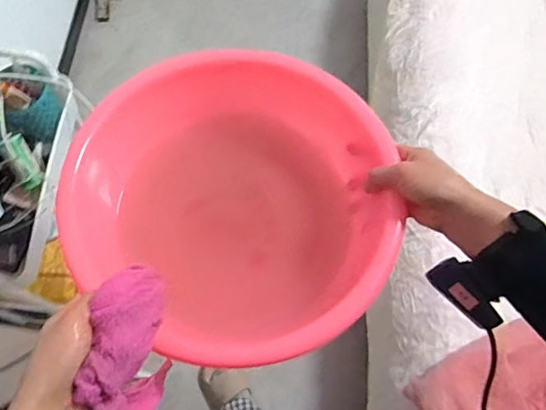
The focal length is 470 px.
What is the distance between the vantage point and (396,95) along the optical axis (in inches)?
50.36

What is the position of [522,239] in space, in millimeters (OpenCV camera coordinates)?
(206, 29, 411)

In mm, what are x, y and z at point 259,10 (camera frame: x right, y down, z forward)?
(-57, -753, 1844)

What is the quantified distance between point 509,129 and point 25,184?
1081mm

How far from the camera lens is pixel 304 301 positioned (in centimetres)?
53.4

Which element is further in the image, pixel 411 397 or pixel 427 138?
pixel 427 138

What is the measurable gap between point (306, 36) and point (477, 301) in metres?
1.535

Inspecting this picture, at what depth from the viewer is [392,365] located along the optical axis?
103.9cm

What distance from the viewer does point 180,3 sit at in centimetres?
182.9

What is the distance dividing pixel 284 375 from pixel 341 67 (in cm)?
107.6

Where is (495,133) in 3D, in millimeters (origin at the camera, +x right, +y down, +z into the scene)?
(525, -169, 1176)

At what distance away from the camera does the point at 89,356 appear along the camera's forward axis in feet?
1.148

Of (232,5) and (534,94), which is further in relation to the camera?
(232,5)

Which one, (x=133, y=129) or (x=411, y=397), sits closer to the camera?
(x=133, y=129)

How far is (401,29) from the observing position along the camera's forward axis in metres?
1.314

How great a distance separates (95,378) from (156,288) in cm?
8.2

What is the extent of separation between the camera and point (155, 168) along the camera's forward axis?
0.538m

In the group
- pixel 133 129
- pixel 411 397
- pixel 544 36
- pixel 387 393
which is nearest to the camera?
pixel 133 129

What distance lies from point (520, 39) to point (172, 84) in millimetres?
1115

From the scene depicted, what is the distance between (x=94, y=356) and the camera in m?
0.348

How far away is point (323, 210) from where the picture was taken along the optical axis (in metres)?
0.568

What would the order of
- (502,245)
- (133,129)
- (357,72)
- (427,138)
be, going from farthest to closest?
(357,72)
(427,138)
(133,129)
(502,245)

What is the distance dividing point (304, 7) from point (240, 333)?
5.175 ft
